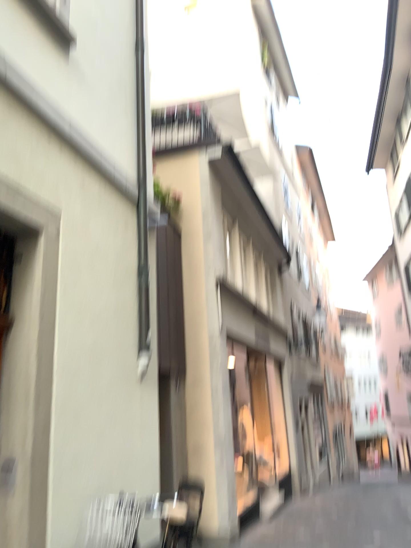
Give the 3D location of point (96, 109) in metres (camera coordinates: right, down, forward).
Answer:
(-1.01, -1.50, 4.22)

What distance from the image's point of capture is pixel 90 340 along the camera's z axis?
3529 mm

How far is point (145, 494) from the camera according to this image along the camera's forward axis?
407 centimetres

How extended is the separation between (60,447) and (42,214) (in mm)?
1557

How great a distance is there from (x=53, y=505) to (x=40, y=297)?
130 cm

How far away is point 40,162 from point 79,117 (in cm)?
85

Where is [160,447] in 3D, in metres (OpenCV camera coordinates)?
(-0.44, 1.69, 4.42)

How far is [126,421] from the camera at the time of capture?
392 cm

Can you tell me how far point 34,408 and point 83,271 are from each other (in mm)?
1127

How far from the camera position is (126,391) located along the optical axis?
13.1 ft

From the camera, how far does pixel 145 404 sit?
4355 millimetres

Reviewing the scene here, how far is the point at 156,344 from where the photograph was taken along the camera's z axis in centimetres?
467

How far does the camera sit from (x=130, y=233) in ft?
15.2

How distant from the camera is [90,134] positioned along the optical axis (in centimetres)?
402

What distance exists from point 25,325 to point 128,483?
1698mm

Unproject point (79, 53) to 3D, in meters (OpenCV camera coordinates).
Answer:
(-1.12, -1.92, 4.03)

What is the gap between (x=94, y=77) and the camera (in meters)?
4.25
